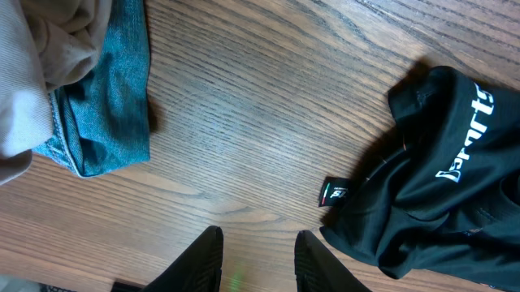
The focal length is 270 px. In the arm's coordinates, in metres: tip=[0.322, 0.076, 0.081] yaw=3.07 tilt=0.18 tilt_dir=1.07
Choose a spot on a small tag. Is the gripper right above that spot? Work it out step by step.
Small tag: at (335, 193)
Spot straight below the gripper: (270, 119)
Offset right in the picture ~ 0.052 m
Offset up in the picture ~ -0.061 m
Picture right, in the arm's axes = (cos(yaw), sin(yaw)) = (cos(3.07), sin(3.07)) = (-0.997, 0.072)
Picture up, in the arm's axes = (-sin(yaw), cos(yaw)) = (-0.072, -0.997)
Move = offset right * picture right + offset up * picture up = 0.052 * (-0.997, 0.072) + (-0.061) * (-0.072, -0.997) = (-0.047, 0.065) m
Target = tip + move = (0.322, 0.076) + (-0.047, 0.065) = (0.275, 0.141) m
Length of the move = sqrt((-0.047)**2 + 0.065**2) = 0.080 m
Lined up (within 0.02 m)? 0.080 >= 0.02, so no
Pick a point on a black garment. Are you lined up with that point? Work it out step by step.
Black garment: at (431, 216)
Spot straight below the gripper: (270, 119)
Offset right in the picture ~ 0.102 m
Offset up in the picture ~ -0.044 m
Picture right, in the arm's axes = (cos(yaw), sin(yaw)) = (cos(3.07), sin(3.07)) = (-0.997, 0.072)
Picture up, in the arm's axes = (-sin(yaw), cos(yaw)) = (-0.072, -0.997)
Move = offset right * picture right + offset up * picture up = 0.102 * (-0.997, 0.072) + (-0.044) * (-0.072, -0.997) = (-0.099, 0.051) m
Target = tip + move = (0.322, 0.076) + (-0.099, 0.051) = (0.223, 0.127) m
Length of the move = sqrt((-0.099)**2 + 0.051**2) = 0.111 m
Lined up (within 0.02 m)? 0.111 >= 0.02, so no
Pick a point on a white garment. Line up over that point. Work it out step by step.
White garment: at (53, 29)
Spot straight below the gripper: (270, 119)
Offset right in the picture ~ -0.071 m
Offset up in the picture ~ 0.063 m
Picture right, in the arm's axes = (cos(yaw), sin(yaw)) = (cos(3.07), sin(3.07)) = (-0.997, 0.072)
Picture up, in the arm's axes = (-sin(yaw), cos(yaw)) = (-0.072, -0.997)
Move = offset right * picture right + offset up * picture up = -0.071 * (-0.997, 0.072) + 0.063 * (-0.072, -0.997) = (0.066, -0.068) m
Target = tip + move = (0.322, 0.076) + (0.066, -0.068) = (0.388, 0.008) m
Length of the move = sqrt(0.066**2 + (-0.068)**2) = 0.095 m
Lined up to begin with (within 0.02 m)? 0.095 >= 0.02, so no
